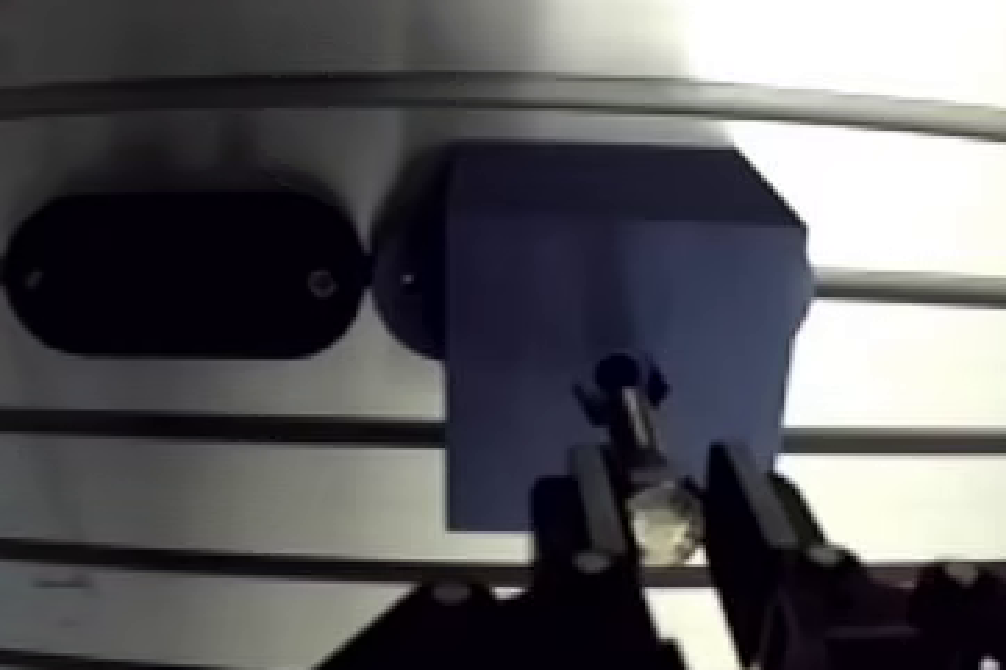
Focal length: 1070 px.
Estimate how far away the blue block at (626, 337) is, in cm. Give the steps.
Real size ~ 7.3 cm
Edge pixels: (446, 337), (793, 337)
Apparent size = 793 - 446 = 347 px
Distance from the camera = focal length * real size / apparent size = 1070 * 7.3 / 347 = 22.5 cm
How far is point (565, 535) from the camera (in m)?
0.15
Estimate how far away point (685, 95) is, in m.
0.27
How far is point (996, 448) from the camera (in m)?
0.31
